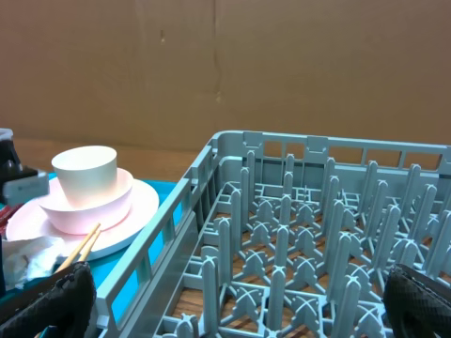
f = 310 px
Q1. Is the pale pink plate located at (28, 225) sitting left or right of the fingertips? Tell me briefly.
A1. Left, that's it.

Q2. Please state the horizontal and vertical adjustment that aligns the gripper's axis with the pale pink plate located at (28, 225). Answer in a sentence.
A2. The gripper should go 26.4 cm to the left and 15.3 cm down.

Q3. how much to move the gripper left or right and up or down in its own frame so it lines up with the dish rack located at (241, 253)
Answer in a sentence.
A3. Move the gripper 0.3 cm to the right and 16.2 cm down.

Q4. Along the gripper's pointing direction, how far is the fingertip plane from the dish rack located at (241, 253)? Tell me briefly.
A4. I'd say 20.2 cm.

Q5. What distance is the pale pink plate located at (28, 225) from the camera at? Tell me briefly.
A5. Estimated at 37.9 cm.

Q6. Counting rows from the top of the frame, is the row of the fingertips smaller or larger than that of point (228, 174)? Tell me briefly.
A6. The row number is larger for the fingertips.

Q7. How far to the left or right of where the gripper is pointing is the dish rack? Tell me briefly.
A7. My estimate is 0.3 cm to the right.

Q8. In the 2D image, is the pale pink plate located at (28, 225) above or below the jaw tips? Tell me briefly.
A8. The pale pink plate located at (28, 225) appears above the jaw tips in the 2D image.

